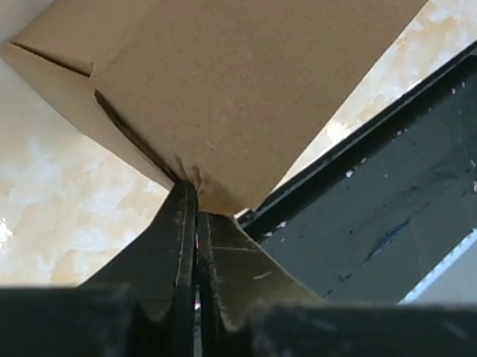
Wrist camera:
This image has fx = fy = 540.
> Sideways move to line up with the box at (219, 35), please.
0.005 meters right
> What's the distance to the box from the camera position?
0.123 meters
